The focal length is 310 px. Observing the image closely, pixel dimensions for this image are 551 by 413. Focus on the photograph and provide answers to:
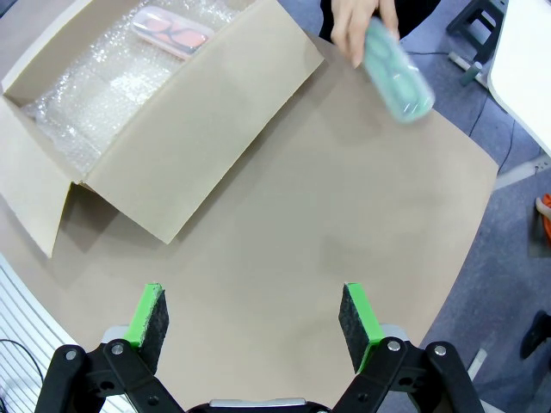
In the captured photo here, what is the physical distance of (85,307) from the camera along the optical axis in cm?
36.6

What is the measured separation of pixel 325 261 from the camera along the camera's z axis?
1.285ft

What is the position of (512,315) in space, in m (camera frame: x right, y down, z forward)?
(1.279, 0.556, 1.270)

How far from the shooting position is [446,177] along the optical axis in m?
0.421

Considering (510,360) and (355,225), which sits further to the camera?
(510,360)

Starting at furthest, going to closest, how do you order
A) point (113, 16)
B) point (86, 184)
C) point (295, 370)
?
point (113, 16), point (295, 370), point (86, 184)

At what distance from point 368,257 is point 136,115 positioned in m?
0.336

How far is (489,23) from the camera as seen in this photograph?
1.481 metres

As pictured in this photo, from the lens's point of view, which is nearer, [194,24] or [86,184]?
[86,184]

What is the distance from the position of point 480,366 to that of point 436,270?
4.427 ft

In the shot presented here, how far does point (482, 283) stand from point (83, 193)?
5.373 feet

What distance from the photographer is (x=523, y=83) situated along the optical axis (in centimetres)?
48.3

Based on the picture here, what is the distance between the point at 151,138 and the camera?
0.326 meters

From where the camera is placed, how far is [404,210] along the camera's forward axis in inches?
16.07

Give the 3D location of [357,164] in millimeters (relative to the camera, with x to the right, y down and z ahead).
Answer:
(113, -66, 417)

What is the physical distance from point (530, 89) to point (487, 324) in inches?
49.35

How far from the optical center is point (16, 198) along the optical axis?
0.322 m

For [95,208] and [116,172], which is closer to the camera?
[116,172]

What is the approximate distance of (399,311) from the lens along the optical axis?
384mm

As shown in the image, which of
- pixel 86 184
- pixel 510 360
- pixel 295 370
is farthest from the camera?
pixel 510 360

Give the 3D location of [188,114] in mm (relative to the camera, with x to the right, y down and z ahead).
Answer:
(-102, -114, 341)

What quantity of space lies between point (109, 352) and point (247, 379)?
1.067ft

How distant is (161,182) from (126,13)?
0.359 m
